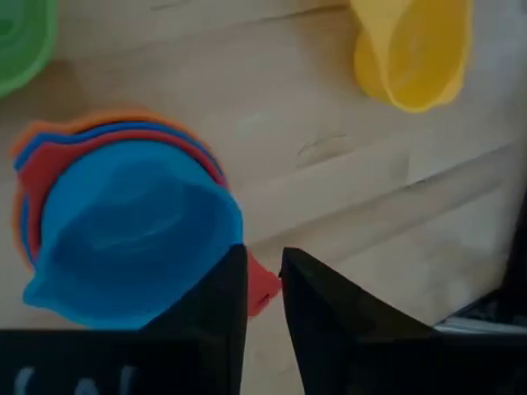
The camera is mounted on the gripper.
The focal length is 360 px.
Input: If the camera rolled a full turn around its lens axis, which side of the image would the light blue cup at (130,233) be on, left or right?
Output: left
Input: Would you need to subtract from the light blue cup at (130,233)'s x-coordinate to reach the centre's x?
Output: no
